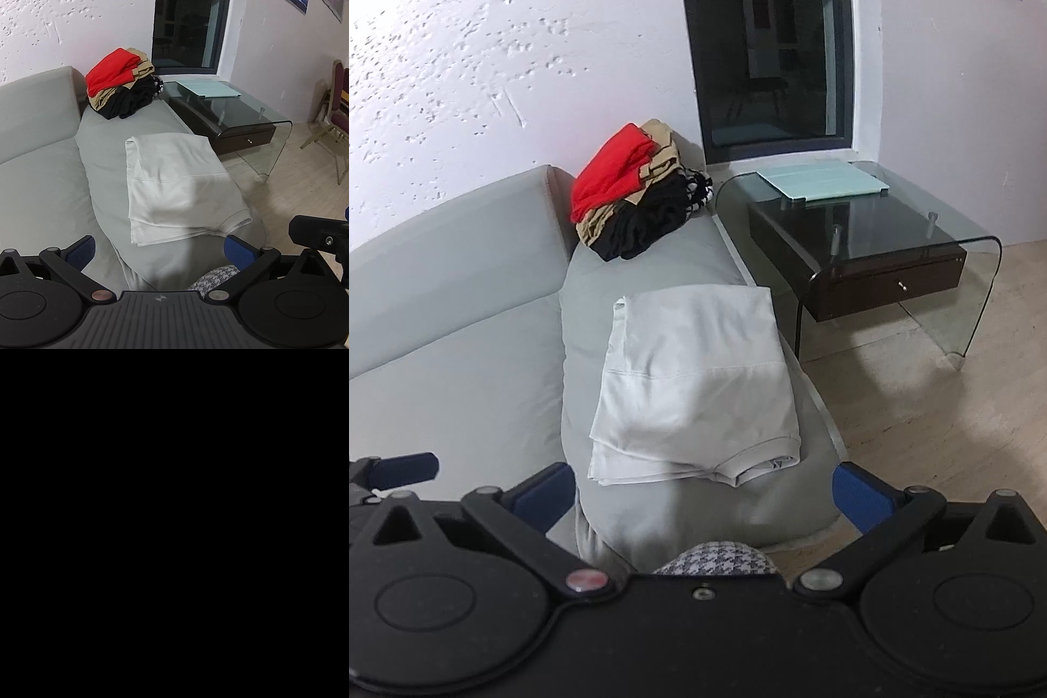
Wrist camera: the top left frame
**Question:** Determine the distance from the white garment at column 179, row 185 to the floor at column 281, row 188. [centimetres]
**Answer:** My estimate is 83 cm.

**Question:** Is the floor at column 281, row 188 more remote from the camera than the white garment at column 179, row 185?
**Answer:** Yes.

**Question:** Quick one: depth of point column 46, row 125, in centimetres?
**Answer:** I'd say 54 cm.

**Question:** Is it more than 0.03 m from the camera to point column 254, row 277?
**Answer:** Yes.

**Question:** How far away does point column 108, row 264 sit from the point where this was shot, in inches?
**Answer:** Maybe 12 in.

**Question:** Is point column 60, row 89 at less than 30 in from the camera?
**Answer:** Yes.

